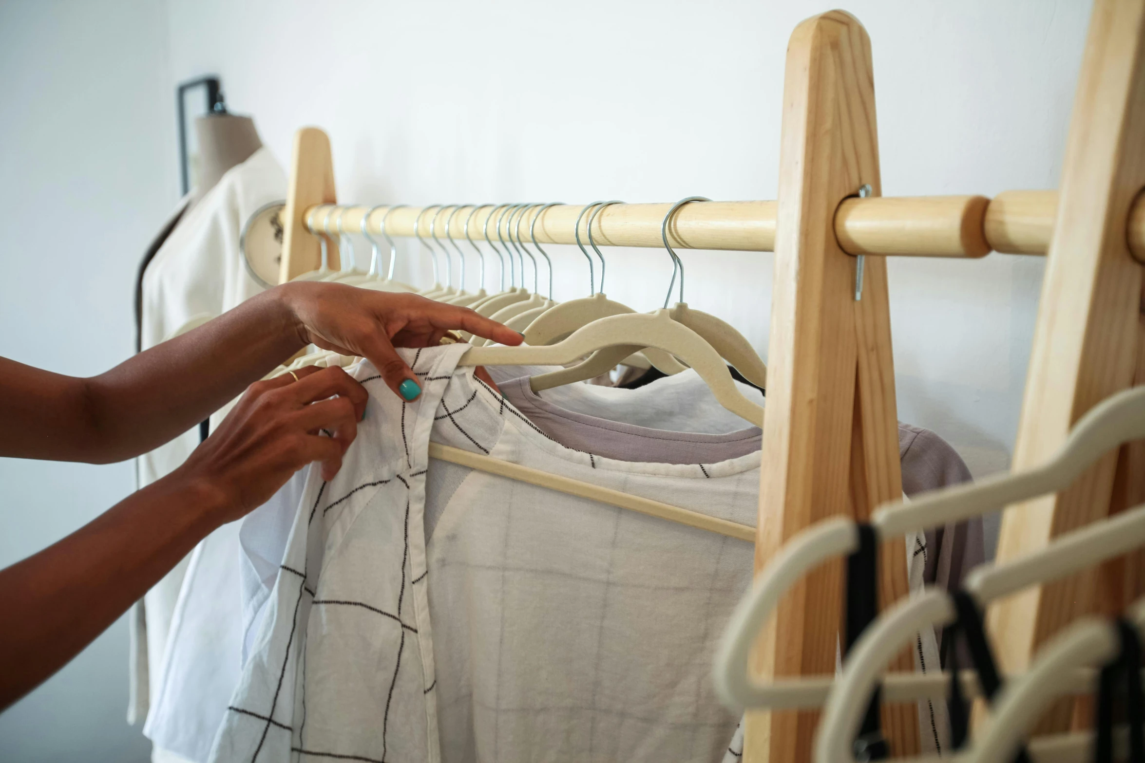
<question>Which object, the lavender garment at 732,445 or the metal screw on wooden post at 861,256, has more distance to the camera?
Options: the lavender garment | the metal screw on wooden post</question>
<answer>the lavender garment</answer>
